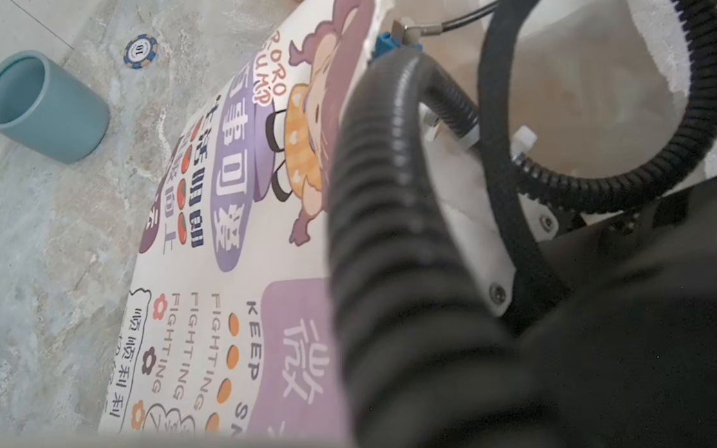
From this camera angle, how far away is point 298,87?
0.161m

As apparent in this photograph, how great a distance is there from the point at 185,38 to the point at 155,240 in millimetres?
312

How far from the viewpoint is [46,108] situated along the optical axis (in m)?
0.395

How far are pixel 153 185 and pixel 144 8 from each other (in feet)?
0.711

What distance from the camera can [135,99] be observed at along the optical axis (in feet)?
1.495

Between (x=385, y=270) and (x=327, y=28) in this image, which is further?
(x=327, y=28)

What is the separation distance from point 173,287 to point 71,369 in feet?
0.816

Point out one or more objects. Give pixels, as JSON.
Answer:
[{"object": "white paper bag", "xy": [244, 261]}]

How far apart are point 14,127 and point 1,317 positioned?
6.47 inches

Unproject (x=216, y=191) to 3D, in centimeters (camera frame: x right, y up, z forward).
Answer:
(-6.1, 1.4, 19.1)

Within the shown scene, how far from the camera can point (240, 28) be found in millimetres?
449

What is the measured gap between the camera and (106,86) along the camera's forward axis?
1.546 ft

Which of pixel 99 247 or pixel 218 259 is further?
pixel 99 247

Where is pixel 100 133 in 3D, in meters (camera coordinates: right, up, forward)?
(-0.260, 0.087, 0.447)

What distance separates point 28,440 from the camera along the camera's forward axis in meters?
0.378

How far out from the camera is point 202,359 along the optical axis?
0.182 meters

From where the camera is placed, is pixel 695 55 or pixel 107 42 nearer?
pixel 695 55

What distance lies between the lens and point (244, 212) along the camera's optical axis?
0.173 m
